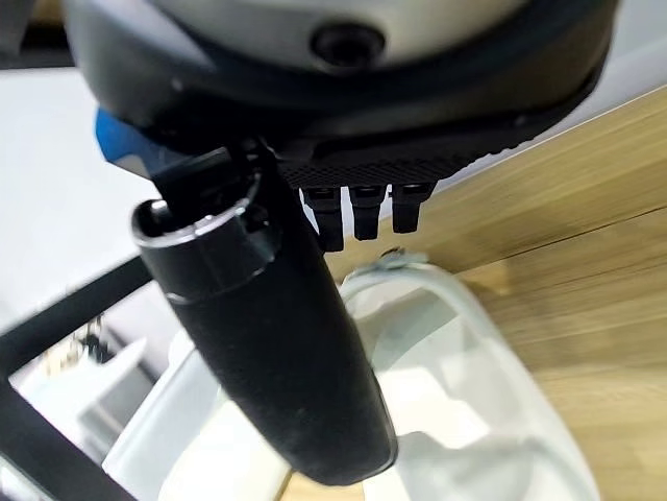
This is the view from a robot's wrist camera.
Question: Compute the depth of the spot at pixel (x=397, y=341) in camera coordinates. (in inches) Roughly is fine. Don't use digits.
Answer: eight inches

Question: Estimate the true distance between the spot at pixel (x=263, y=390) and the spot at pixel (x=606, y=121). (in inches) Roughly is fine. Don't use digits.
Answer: ten inches

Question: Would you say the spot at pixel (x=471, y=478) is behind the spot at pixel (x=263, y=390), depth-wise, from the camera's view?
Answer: yes

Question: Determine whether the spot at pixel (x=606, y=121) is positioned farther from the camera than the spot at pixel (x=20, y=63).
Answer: yes

